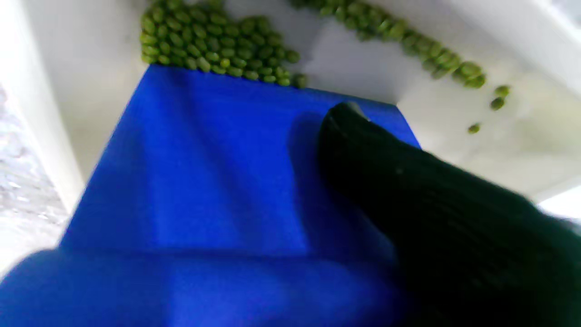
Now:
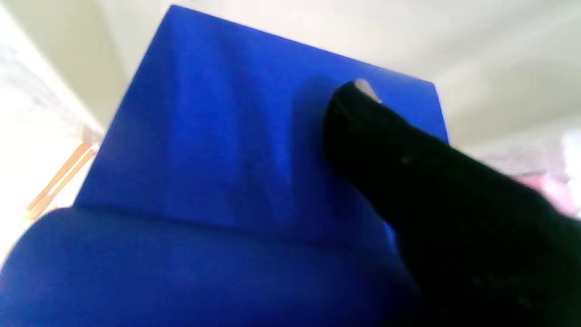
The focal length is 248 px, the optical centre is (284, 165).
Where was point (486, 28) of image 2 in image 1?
[435, 151]
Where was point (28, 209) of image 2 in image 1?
out of view
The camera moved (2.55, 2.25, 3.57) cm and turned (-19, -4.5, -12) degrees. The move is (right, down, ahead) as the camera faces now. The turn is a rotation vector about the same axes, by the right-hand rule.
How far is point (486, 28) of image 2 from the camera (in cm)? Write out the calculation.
Same point in image 1: (435, 151)
Lens distortion: small
Without the rotation = (435, 151) rotated by (19, 4.5, 12) degrees = (481, 100)
Parallax in y = 100 - 28 = 72 px
Pixels from centre = 100 - 165 = -65 px
Depth = (focal length * move down - pixels from centre * move ahead) / parallax = (248 * 2.25 - (-65) * 3.57) / 72 = (558 - (-232.05)) / 72 = 790.05 / 72 = 11.0 cm
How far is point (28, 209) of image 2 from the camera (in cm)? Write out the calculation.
Same point in image 1: out of view, so can't triangulate
Estimated depth: about 35.1 cm
